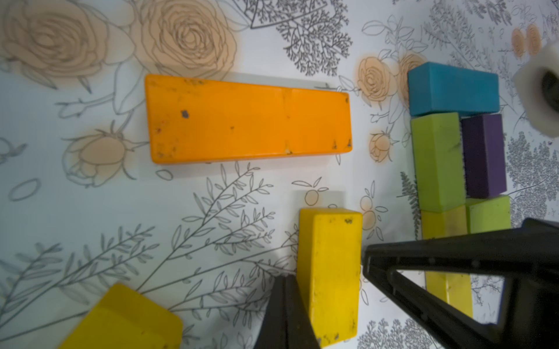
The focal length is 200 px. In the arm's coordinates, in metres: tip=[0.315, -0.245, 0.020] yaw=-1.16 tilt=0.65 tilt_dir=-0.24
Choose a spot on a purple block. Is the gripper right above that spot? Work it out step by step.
Purple block: at (482, 127)
Going straight down, the gripper lands at: (279, 281)
Offset right in the picture ≈ 0.162 m
Offset up in the picture ≈ 0.083 m
Picture right, in the arm's axes = (cos(yaw), sin(yaw)) = (cos(-1.16), sin(-1.16)) = (0.399, -0.917)
Picture up, in the arm's axes = (-sin(yaw), cos(yaw)) = (0.917, 0.399)
Move = offset right × picture right + offset up × picture up = 0.162 × (0.399, -0.917) + 0.083 × (0.917, 0.399) = (0.141, -0.115) m
Target = tip + move = (0.315, -0.245) + (0.141, -0.115) = (0.456, -0.360) m
Length of the move = √(0.141² + (-0.115)²) = 0.182 m
Lined up (within 0.02 m)? 0.182 ≥ 0.02, so no
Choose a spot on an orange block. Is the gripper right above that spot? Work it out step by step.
Orange block: at (212, 121)
Going straight down, the gripper lands at: (279, 281)
Offset right in the picture ≈ -0.033 m
Offset up in the picture ≈ 0.068 m
Picture right, in the arm's axes = (cos(yaw), sin(yaw)) = (cos(-1.16), sin(-1.16)) = (0.399, -0.917)
Picture up, in the arm's axes = (-sin(yaw), cos(yaw)) = (0.917, 0.399)
Move = offset right × picture right + offset up × picture up = -0.033 × (0.399, -0.917) + 0.068 × (0.917, 0.399) = (0.049, 0.057) m
Target = tip + move = (0.315, -0.245) + (0.049, 0.057) = (0.364, -0.188) m
Length of the move = √(0.049² + 0.057²) = 0.075 m
Lined up (within 0.02 m)? 0.075 ≥ 0.02, so no
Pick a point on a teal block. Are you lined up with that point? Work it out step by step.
Teal block: at (447, 89)
Going straight down, the gripper lands at: (279, 281)
Offset right in the picture ≈ 0.113 m
Offset up in the picture ≈ 0.102 m
Picture right, in the arm's axes = (cos(yaw), sin(yaw)) = (cos(-1.16), sin(-1.16)) = (0.399, -0.917)
Picture up, in the arm's axes = (-sin(yaw), cos(yaw)) = (0.917, 0.399)
Move = offset right × picture right + offset up × picture up = 0.113 × (0.399, -0.917) + 0.102 × (0.917, 0.399) = (0.139, -0.063) m
Target = tip + move = (0.315, -0.245) + (0.139, -0.063) = (0.454, -0.308) m
Length of the move = √(0.139² + (-0.063)²) = 0.153 m
Lined up (within 0.02 m)? 0.153 ≥ 0.02, so no
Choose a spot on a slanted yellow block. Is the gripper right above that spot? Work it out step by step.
Slanted yellow block: at (449, 286)
Going straight down, the gripper lands at: (279, 281)
Offset right in the picture ≈ 0.117 m
Offset up in the picture ≈ -0.020 m
Picture right, in the arm's axes = (cos(yaw), sin(yaw)) = (cos(-1.16), sin(-1.16)) = (0.399, -0.917)
Picture up, in the arm's axes = (-sin(yaw), cos(yaw)) = (0.917, 0.399)
Move = offset right × picture right + offset up × picture up = 0.117 × (0.399, -0.917) + (-0.020) × (0.917, 0.399) = (0.028, -0.115) m
Target = tip + move = (0.315, -0.245) + (0.028, -0.115) = (0.343, -0.360) m
Length of the move = √(0.028² + (-0.115)²) = 0.118 m
Lined up (within 0.02 m)? 0.118 ≥ 0.02, so no
